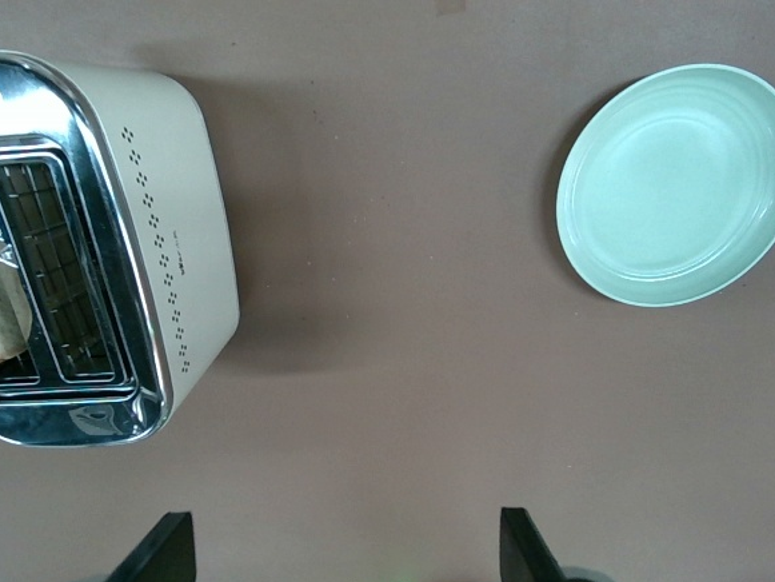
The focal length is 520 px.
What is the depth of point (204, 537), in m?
0.64
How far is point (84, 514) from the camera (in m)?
0.63
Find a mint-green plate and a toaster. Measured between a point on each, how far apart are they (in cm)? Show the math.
Mint-green plate: pixel (679, 183), depth ≈ 44.5 cm
Toaster: pixel (83, 160), depth ≈ 28.6 cm
Offset in the image plane ≈ 42.6 cm
Depth offset = 44.5 - 28.6 = 15.9 cm
Distance = sqrt(offset in the image plane^2 + depth offset^2) = sqrt(42.6^2 + 15.9^2) = 45.5 cm
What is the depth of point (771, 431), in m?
0.55
